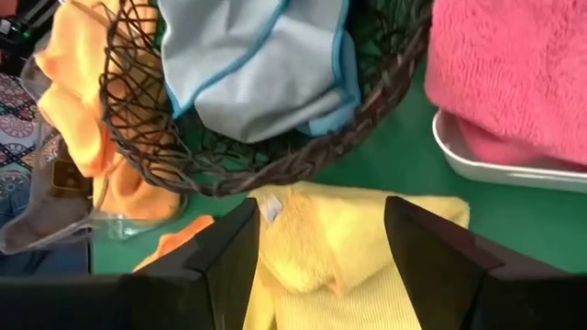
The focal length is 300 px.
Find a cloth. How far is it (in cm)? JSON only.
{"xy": [260, 91], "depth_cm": 24.3}
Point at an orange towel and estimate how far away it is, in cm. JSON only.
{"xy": [71, 59], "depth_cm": 31.0}
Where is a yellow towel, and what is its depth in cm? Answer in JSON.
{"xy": [328, 285], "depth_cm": 23.0}
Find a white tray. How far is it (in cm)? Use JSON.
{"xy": [548, 174], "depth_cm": 14.8}
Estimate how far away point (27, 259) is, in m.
0.500
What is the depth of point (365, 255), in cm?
21.6
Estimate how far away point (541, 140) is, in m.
0.159
